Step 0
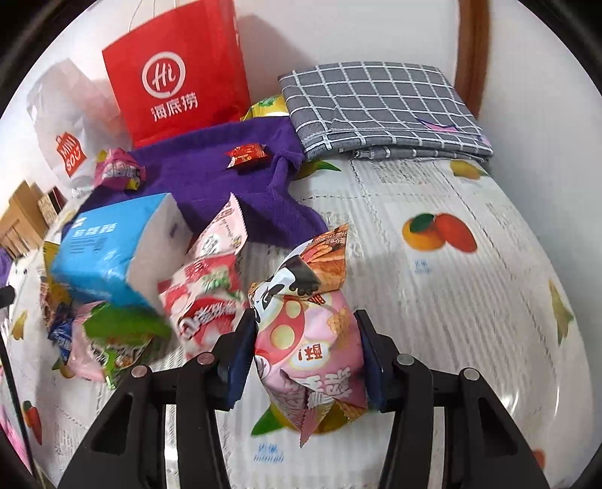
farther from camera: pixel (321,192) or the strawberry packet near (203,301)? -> Pixel (321,192)
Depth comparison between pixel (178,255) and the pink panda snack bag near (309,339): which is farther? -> Pixel (178,255)
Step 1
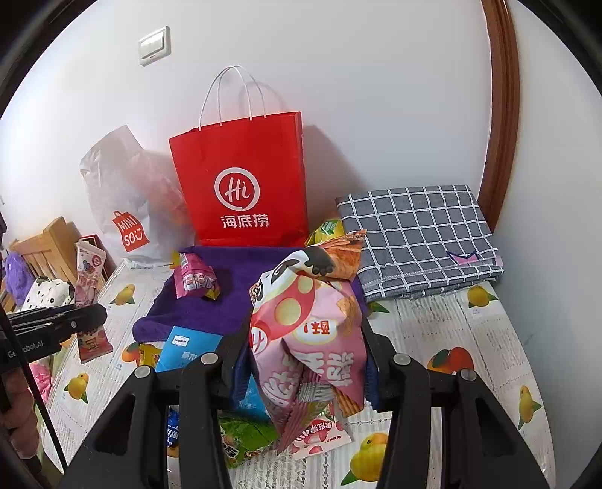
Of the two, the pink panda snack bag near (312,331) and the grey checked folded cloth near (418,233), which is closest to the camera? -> The pink panda snack bag
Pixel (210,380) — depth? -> 6.5 centimeters
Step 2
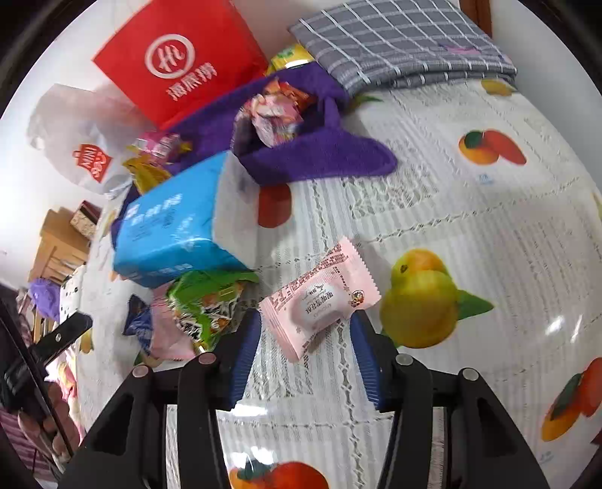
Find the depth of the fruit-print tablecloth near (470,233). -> 13.5 centimeters
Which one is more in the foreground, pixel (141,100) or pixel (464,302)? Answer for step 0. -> Pixel (464,302)
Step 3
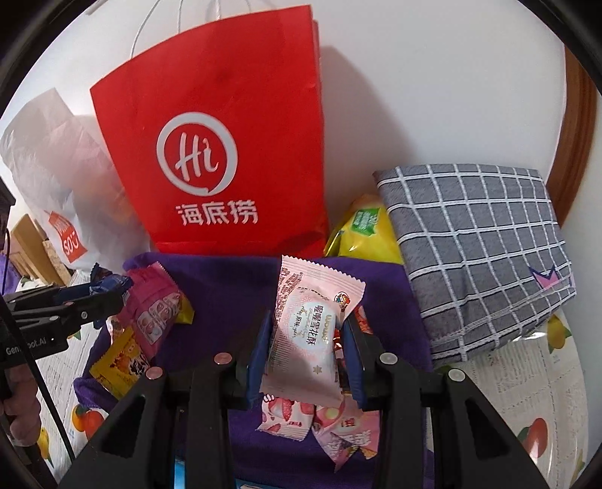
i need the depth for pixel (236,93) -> 13.8 centimeters
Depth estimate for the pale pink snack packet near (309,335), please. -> 10.3 centimeters
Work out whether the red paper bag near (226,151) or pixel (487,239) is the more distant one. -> Pixel (487,239)
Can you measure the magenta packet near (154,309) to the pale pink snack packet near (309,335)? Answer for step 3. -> 17.0 centimeters
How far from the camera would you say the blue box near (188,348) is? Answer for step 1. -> 24.5 centimeters
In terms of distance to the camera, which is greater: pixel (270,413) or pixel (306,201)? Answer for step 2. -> Pixel (306,201)
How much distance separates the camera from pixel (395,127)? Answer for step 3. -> 25.8 centimeters
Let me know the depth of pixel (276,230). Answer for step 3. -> 23.3 centimeters
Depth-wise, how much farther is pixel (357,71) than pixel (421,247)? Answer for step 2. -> 6.0 centimeters
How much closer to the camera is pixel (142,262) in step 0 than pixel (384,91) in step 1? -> 22.8 centimeters
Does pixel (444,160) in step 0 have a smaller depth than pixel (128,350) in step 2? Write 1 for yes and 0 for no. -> 0
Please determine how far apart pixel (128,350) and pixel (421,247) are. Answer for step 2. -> 32.2 centimeters
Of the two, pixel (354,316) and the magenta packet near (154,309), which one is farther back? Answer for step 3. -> The magenta packet near (154,309)
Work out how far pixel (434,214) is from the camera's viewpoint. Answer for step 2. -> 15.1 centimeters
